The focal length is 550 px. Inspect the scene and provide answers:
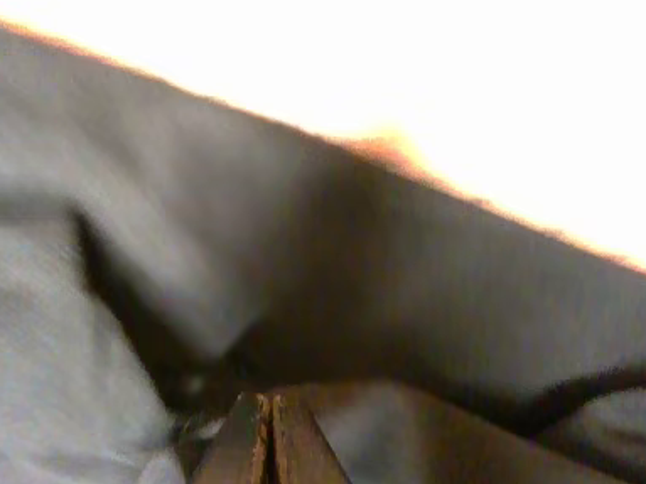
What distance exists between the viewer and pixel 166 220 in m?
0.16

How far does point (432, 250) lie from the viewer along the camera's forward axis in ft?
0.55

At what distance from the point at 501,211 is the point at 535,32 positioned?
0.05 metres

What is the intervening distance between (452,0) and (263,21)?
5.7 cm

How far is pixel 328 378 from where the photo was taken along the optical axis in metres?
0.18

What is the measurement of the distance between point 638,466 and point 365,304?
9.6 cm

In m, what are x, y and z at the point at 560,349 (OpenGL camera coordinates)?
(0.071, -0.032, -0.172)

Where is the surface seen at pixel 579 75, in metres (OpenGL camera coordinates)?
(0.075, 0.049, -0.166)

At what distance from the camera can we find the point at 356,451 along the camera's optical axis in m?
0.18

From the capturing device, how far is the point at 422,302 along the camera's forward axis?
170 mm

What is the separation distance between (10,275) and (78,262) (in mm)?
20

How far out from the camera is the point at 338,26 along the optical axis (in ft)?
0.55

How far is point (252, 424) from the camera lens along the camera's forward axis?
7.9cm

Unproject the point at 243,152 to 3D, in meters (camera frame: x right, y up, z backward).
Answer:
(-0.024, 0.027, -0.162)

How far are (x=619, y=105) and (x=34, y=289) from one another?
17.8 centimetres

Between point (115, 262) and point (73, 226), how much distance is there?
16 mm

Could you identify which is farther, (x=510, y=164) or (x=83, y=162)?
(x=510, y=164)

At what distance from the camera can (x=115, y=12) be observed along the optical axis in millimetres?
170

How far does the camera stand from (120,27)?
171 millimetres
